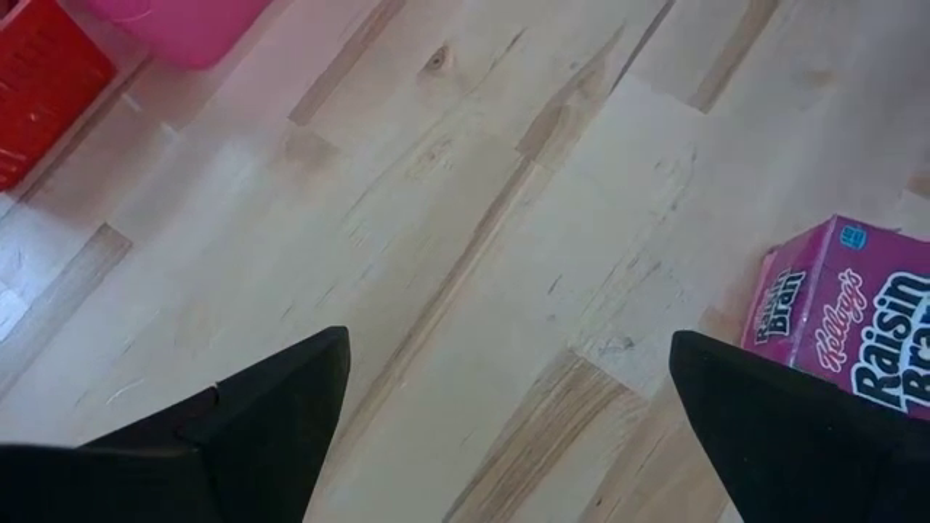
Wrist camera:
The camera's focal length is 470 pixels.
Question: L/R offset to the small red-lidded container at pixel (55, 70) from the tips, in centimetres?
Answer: 21.2 centimetres left or so.

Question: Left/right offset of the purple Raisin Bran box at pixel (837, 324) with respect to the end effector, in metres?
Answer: My estimate is 0.114 metres right.

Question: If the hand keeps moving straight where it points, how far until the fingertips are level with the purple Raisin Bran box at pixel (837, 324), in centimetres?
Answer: The purple Raisin Bran box at pixel (837, 324) is 4.4 centimetres ahead.

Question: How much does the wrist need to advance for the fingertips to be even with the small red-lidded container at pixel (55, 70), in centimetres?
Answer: 14.9 centimetres along the approach axis.

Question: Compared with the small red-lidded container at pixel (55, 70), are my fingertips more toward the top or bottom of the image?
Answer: The fingertips are closer to the bottom edge than the small red-lidded container at pixel (55, 70).

